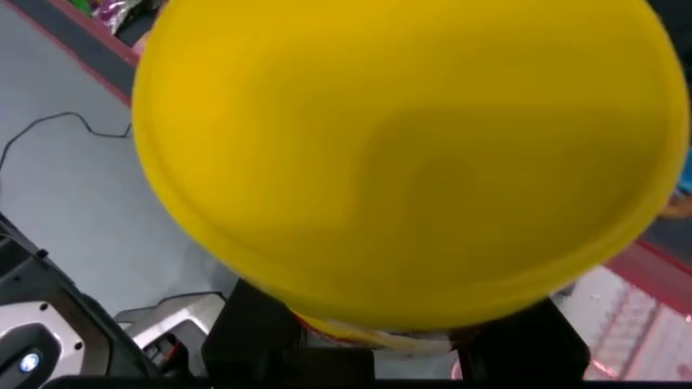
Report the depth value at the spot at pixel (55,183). 1.32 m.
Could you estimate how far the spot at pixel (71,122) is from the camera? 1.39 m.
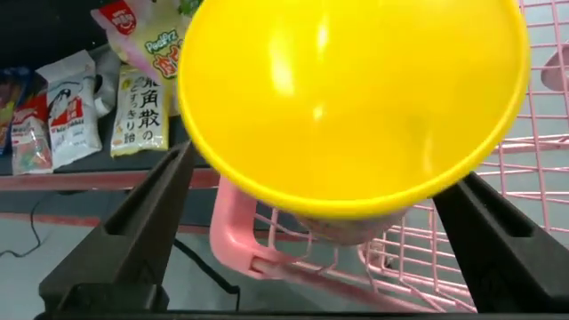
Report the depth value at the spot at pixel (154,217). 0.08 m.
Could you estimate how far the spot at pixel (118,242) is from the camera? 0.07 m.
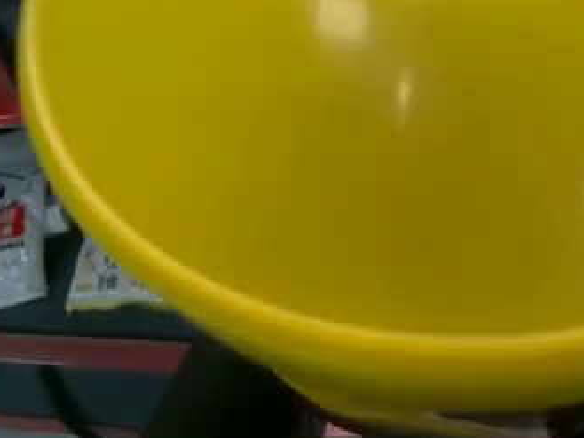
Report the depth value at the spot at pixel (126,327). 0.64 m.
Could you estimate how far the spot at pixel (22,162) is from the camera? 0.75 m.
